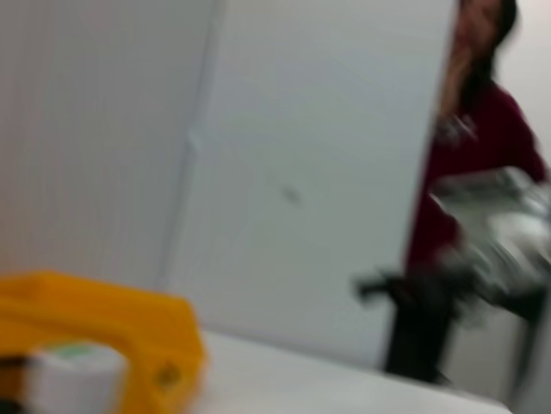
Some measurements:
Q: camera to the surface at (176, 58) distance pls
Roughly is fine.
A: 82 cm
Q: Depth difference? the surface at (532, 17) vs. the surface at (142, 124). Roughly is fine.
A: 178 cm
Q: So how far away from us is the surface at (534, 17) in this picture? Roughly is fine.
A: 256 cm
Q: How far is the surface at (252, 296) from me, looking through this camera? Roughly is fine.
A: 90 cm
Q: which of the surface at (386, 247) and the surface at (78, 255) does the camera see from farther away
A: The surface at (386, 247)
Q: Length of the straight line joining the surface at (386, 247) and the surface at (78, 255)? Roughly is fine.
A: 47 cm
